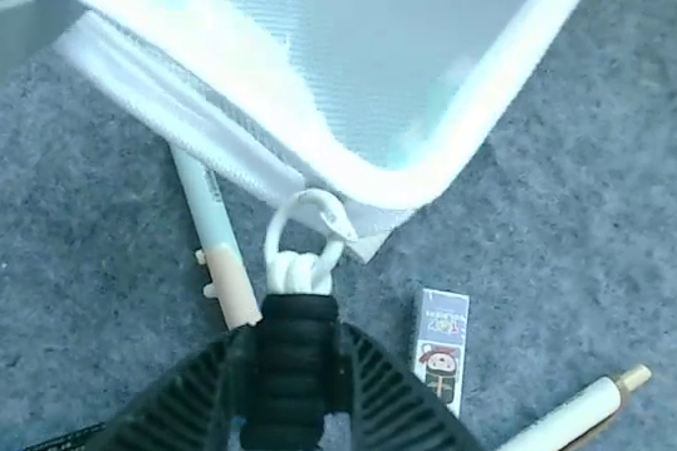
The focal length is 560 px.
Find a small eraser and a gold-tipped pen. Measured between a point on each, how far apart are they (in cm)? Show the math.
Small eraser: pixel (441, 344), depth ≈ 18.5 cm
Gold-tipped pen: pixel (564, 421), depth ≈ 18.5 cm
Offset across the image ≈ 4.7 cm
Depth offset = 18.5 − 18.5 = 0.0 cm
Straight-line distance = √(offset across the image² + depth offset²) = √(4.7² + 0.0²) = 4.7 cm
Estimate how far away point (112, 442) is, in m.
0.085
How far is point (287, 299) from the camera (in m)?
0.114
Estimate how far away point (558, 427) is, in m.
0.185
